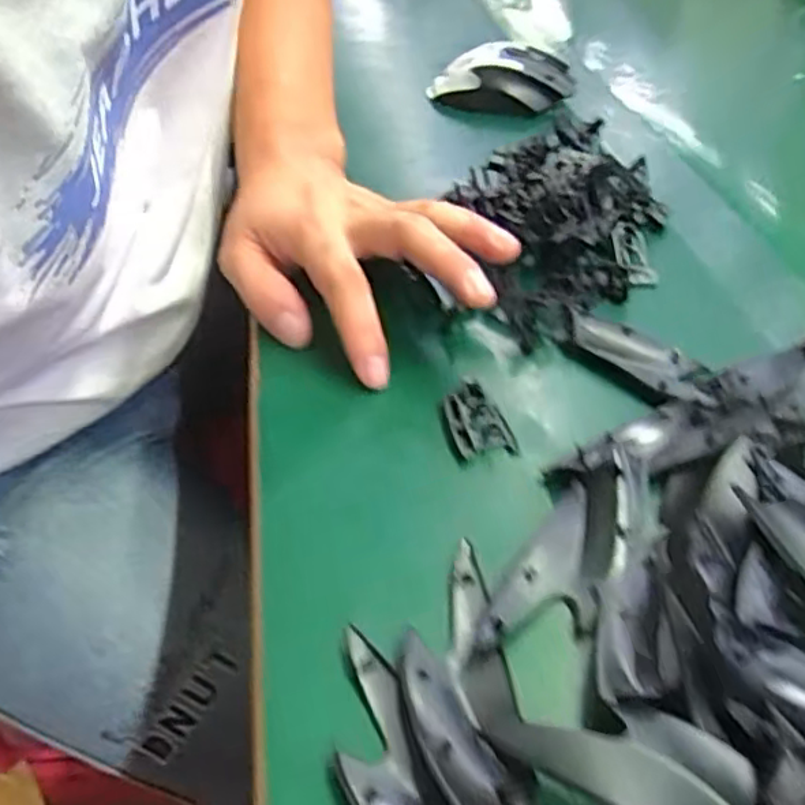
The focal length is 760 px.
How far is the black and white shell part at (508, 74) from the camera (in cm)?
60.8
